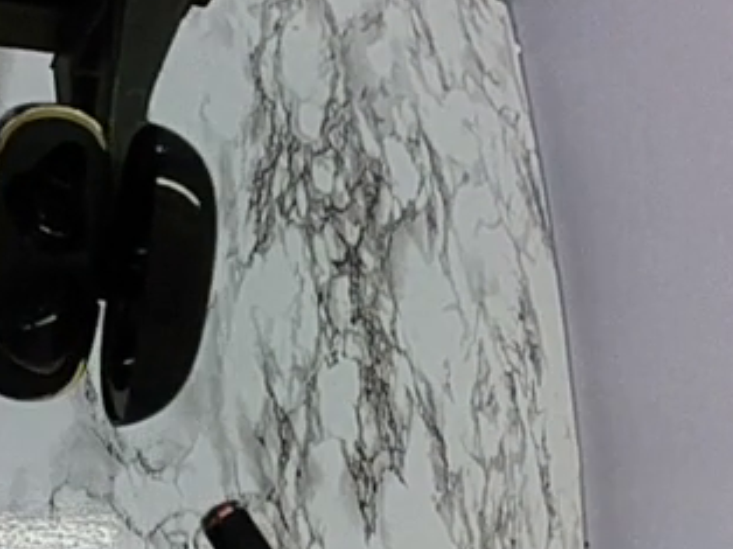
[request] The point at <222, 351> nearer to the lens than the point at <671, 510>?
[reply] yes
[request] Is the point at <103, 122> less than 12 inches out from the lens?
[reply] yes
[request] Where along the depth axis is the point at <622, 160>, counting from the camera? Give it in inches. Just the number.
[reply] 32.2
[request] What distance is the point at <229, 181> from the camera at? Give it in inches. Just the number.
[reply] 19.9
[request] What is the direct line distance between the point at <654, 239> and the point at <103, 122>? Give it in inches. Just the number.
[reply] 28.6
